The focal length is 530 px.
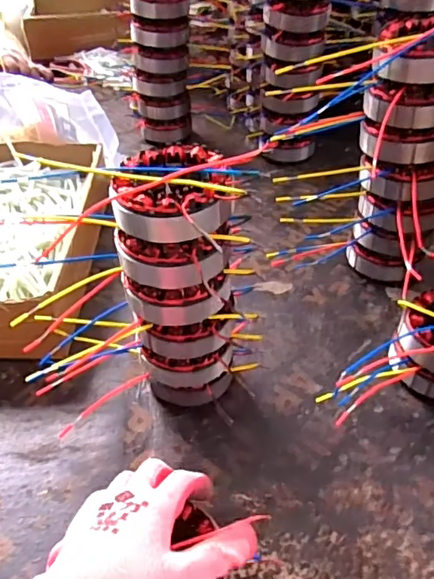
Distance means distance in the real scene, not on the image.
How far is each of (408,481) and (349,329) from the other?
16.7 cm

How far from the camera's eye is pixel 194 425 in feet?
1.607

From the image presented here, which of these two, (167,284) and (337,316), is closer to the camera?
(167,284)

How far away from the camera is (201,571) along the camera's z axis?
32.8 cm

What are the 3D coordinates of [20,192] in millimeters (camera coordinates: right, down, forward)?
(-254, -125, 668)

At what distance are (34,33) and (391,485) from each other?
110.5 cm

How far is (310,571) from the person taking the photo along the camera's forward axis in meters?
0.399

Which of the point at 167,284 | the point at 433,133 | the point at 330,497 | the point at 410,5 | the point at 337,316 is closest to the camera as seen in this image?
the point at 167,284

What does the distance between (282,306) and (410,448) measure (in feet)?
0.649

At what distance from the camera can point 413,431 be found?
48.5cm

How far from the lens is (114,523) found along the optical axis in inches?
13.07

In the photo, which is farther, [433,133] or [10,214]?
[10,214]

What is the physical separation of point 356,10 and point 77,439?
0.733m

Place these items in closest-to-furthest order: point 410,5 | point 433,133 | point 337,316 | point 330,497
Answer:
point 330,497 → point 433,133 → point 337,316 → point 410,5

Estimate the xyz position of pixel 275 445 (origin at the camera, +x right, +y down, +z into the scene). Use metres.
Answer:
(0.051, 0.138, 0.475)

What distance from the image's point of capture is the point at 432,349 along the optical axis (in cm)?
46.0

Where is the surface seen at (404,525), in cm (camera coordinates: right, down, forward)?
(14.5, 18.2, 42.5)

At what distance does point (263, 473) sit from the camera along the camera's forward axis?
45.6 cm

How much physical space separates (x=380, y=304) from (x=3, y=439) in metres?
0.412

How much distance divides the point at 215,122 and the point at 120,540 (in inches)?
29.20

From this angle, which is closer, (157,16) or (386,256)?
(386,256)

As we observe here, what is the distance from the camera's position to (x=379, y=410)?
500 millimetres

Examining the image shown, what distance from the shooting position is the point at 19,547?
413 millimetres
